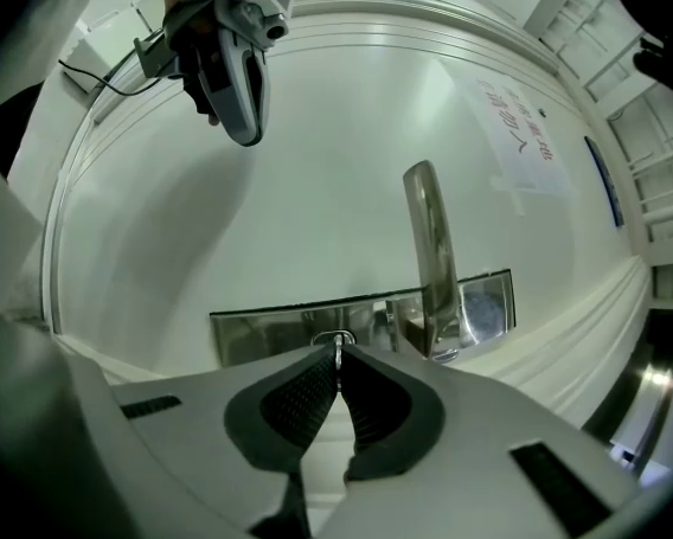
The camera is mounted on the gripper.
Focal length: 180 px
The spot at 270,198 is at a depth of 17.7 cm.
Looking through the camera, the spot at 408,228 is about 16.9 cm away.
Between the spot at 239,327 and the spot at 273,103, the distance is 28.4 cm.
